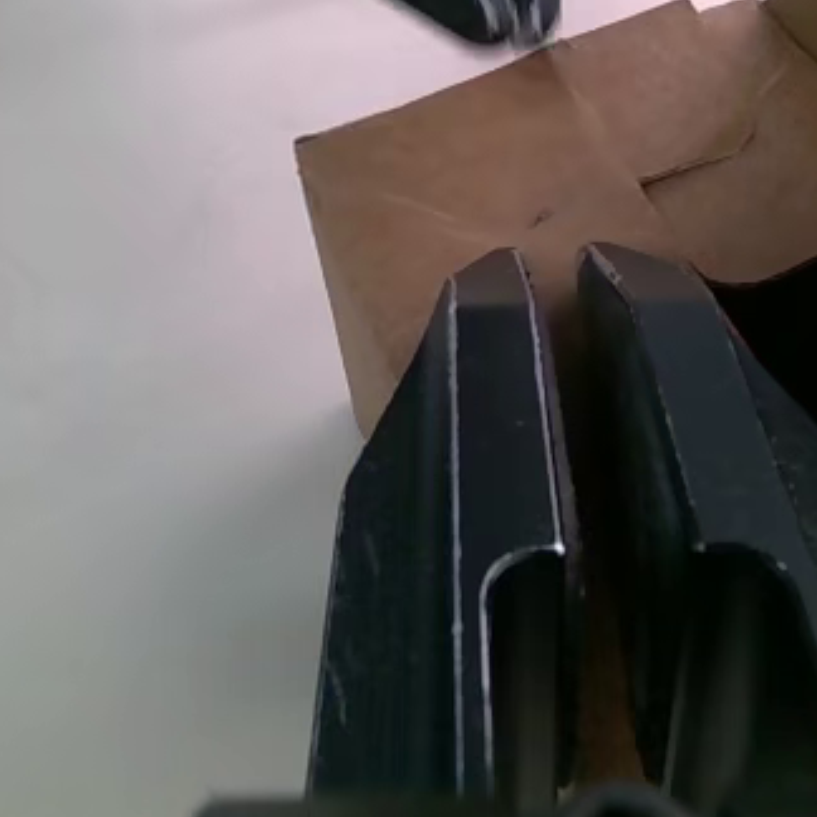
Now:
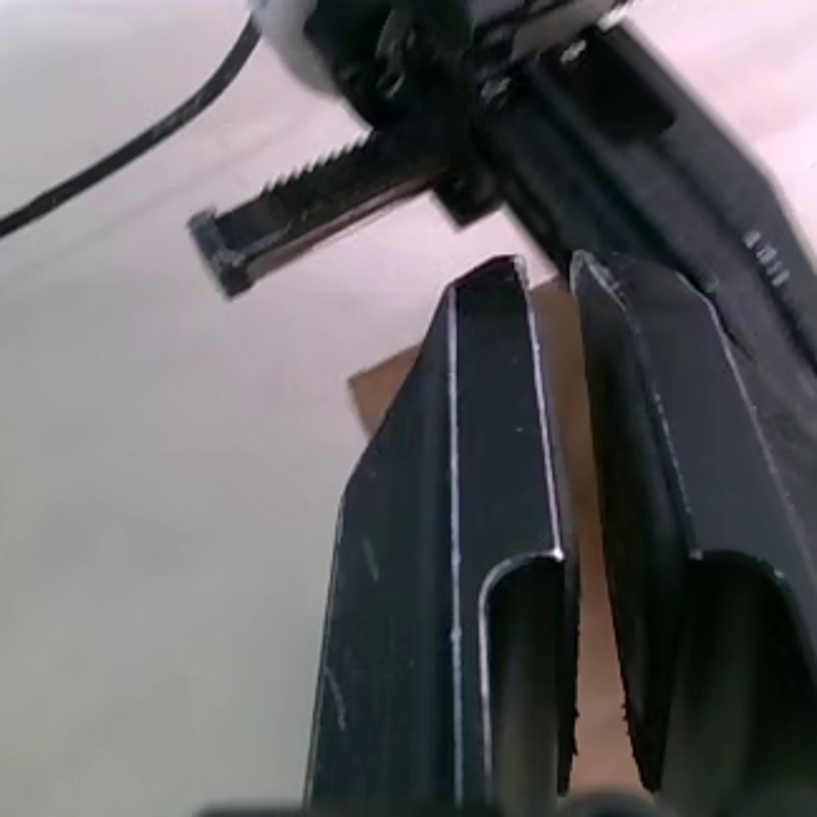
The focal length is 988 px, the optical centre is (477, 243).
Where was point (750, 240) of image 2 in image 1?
moved
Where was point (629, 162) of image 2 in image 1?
moved
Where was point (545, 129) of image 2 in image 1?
moved
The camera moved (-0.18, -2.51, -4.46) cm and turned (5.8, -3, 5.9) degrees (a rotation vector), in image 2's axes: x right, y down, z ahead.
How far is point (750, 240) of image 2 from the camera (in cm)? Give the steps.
In image 1: it moved, so can't triangulate
Depth ~ 12.8 cm
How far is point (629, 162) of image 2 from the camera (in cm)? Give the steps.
In image 1: it moved, so can't triangulate
Depth ~ 13.5 cm
